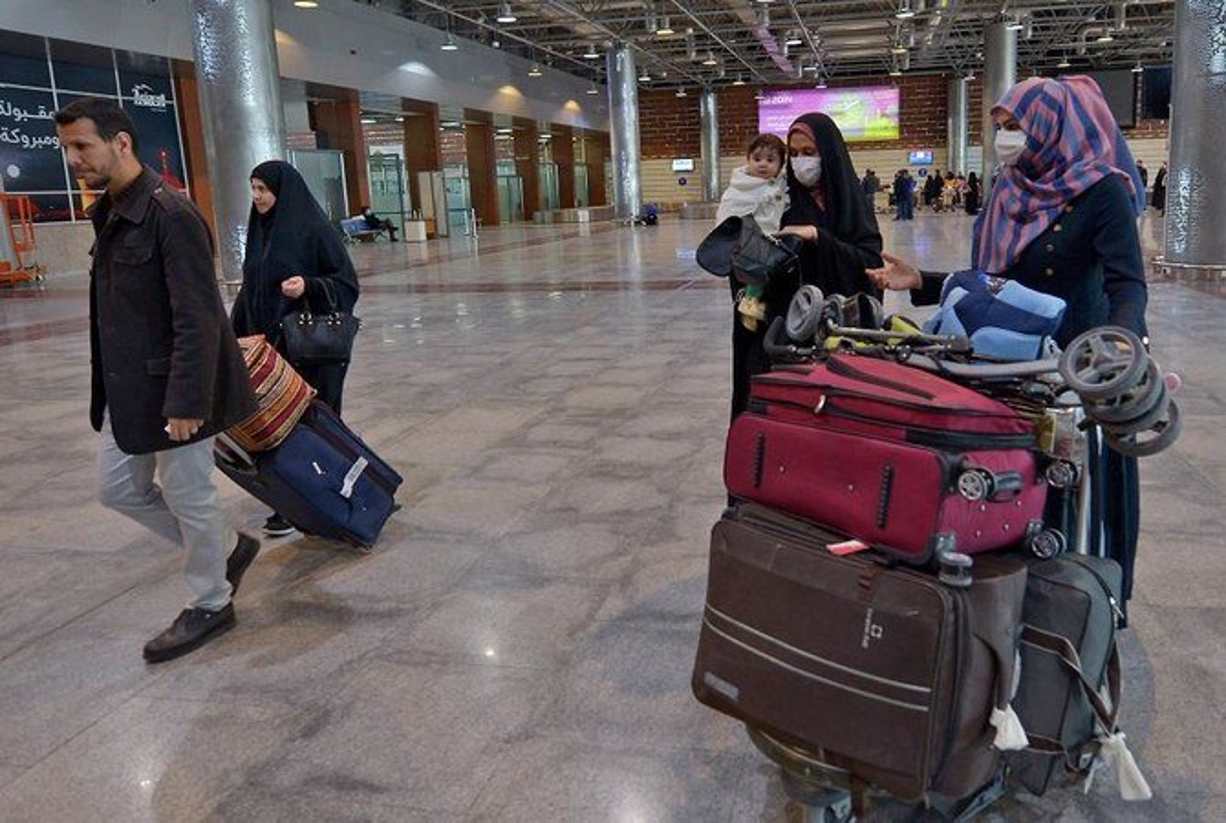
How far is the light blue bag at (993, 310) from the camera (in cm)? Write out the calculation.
Endpoints: (931, 314), (1058, 349)
Real span ≈ 26.5 cm
Span in pixels = sqrt((1058 - 931)^2 + (349 - 314)^2) = 132 px
Focal length ≈ 1040 px
Distance = focal length * real span / span in pixels = 1040 * 26.5 / 132 = 208.8 cm
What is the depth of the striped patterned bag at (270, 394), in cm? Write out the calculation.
Endpoints: (259, 335), (259, 453)
Real span ≈ 38.5 cm
Span in pixels = 453 - 335 = 118 px
Distance = focal length * real span / span in pixels = 1040 * 38.5 / 118 = 339.3 cm
